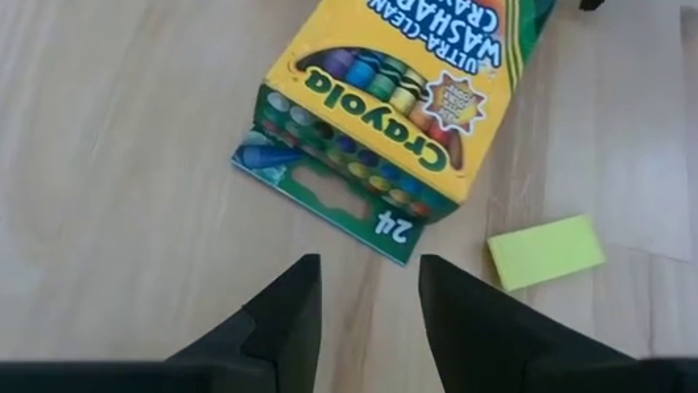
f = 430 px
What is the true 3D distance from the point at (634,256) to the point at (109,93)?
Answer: 20.7 cm
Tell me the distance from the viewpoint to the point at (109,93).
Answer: 14.3 cm
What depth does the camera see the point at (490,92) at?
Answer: 14.6 cm
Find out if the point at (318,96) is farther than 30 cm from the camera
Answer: No
